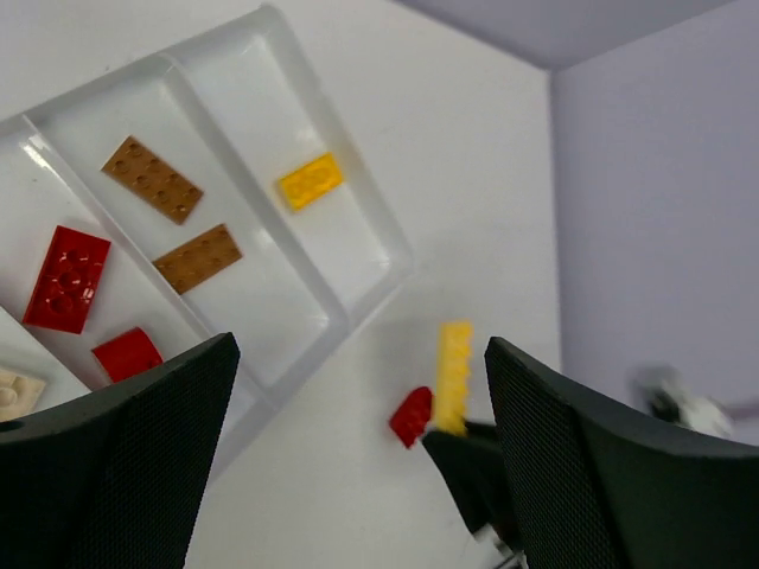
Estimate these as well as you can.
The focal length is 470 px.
<question>If the yellow brick near (320, 177) were nudged slightly leftward in the image, would it get farther sideways from the red lego near (72, 267)? Answer in JSON.</question>
<answer>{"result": "no"}</answer>
<question>Seen from the reverse side of a transparent slide of this photo, which side of the red lego near (72, 267) is the yellow brick near (320, 177) on: left or right? Answer in JSON.</question>
<answer>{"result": "left"}</answer>
<question>Taking image rows numbered from the bottom, is the row of the red lego near (72, 267) minus the row of the yellow brick near (320, 177) negative or positive? Answer in JSON.</question>
<answer>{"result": "negative"}</answer>
<question>With col = 1 - int(2 * x / width), which index would the tray near (230, 106) get, column 1 or column 0? Answer in JSON.</question>
<answer>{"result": "column 1"}</answer>
